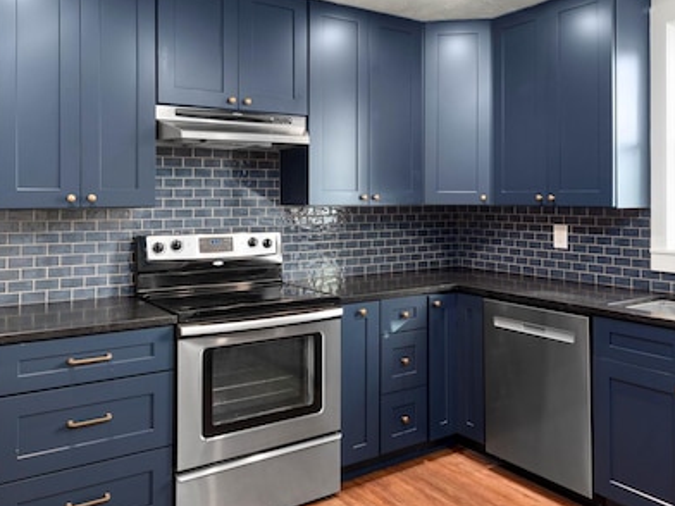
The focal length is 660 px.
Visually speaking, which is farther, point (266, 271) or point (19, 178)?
point (266, 271)

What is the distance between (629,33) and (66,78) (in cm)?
257

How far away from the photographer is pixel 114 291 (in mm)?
3106

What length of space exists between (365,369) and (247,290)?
0.71 metres

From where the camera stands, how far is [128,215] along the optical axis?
315cm

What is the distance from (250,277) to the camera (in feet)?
11.2

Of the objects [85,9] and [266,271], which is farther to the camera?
[266,271]

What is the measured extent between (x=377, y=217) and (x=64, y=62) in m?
1.94

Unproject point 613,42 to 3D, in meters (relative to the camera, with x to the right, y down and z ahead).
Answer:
(1.32, -1.00, 3.10)

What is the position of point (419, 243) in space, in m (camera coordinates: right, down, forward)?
(0.53, -0.06, 4.19)

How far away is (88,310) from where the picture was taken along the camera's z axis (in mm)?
2749

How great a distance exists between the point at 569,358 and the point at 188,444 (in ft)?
5.60

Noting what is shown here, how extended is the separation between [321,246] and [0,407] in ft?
6.25

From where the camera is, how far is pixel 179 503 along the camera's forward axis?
8.69 ft

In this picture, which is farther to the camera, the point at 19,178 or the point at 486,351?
the point at 486,351

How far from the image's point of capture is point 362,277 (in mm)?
3841

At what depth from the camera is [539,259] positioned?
3.82 metres

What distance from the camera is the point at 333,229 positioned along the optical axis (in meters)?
3.82

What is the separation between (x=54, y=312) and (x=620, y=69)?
2.79 metres

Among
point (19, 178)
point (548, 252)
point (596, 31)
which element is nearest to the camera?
point (19, 178)

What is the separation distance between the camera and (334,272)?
3.82 meters

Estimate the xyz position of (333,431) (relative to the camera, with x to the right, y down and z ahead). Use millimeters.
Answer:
(-18, 842, 3077)

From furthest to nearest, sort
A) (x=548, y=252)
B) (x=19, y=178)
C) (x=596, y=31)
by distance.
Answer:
(x=548, y=252) → (x=596, y=31) → (x=19, y=178)
